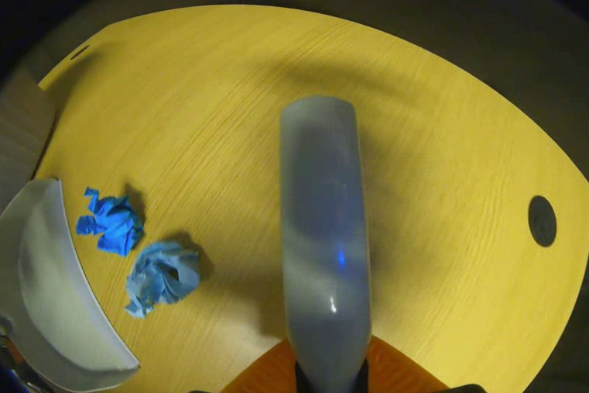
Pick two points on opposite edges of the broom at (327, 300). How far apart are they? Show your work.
Physical span ≈ 3.5 cm
Edge pixels: (285, 302), (370, 298)
Span in pixels = √((370 - 285)² + (302 - 298)²) = 85 px
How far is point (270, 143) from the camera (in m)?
0.17
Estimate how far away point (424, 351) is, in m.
0.17
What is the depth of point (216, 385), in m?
0.16
